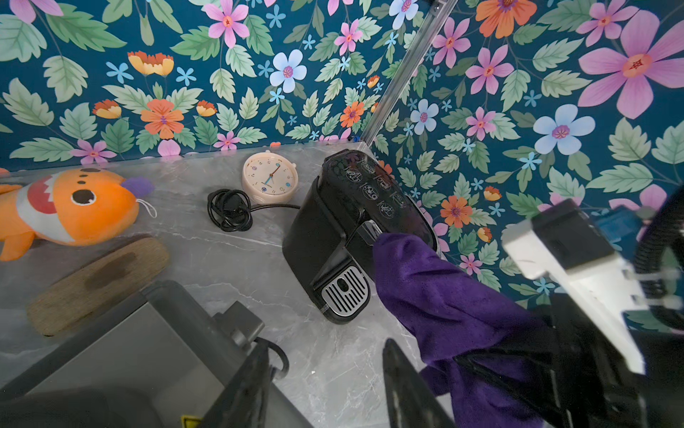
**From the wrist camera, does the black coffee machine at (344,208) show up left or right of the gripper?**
Right

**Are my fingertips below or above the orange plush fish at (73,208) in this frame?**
Below

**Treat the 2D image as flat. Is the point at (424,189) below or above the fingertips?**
Above

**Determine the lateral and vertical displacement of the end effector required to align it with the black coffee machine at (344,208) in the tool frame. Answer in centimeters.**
1.8 centimeters to the right, then 4.9 centimeters down

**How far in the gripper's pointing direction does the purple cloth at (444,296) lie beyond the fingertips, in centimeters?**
9.0 centimeters

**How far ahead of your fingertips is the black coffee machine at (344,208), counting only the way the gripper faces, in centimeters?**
22.8 centimeters

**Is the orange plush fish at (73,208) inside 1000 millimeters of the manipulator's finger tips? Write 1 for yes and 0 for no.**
1

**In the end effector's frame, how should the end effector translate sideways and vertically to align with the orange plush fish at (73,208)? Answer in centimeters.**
33.8 centimeters to the left, then 4.5 centimeters down

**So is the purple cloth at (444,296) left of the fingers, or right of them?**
Right

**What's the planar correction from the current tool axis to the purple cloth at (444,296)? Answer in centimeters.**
9.7 centimeters to the right, then 6.2 centimeters down

